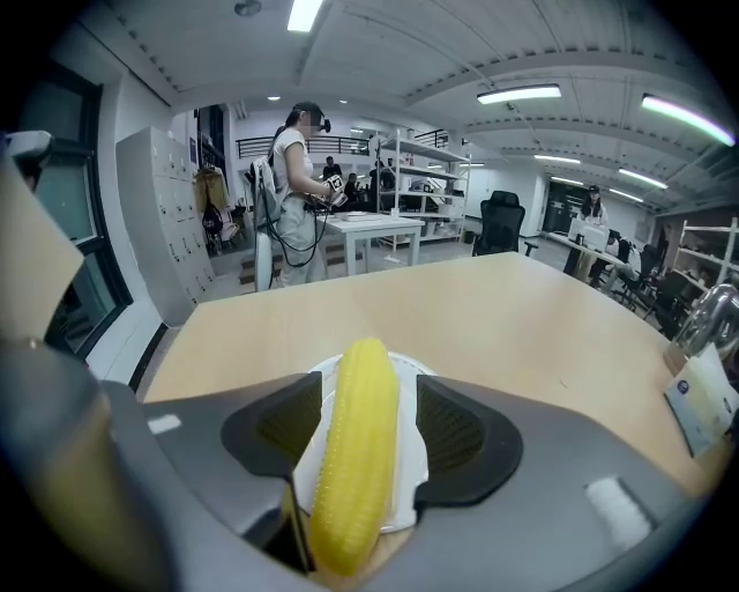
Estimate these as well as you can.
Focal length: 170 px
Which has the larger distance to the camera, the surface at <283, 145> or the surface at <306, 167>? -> the surface at <306, 167>
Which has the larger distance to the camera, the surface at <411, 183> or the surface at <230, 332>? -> the surface at <411, 183>
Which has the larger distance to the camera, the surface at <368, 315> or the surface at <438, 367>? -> the surface at <368, 315>
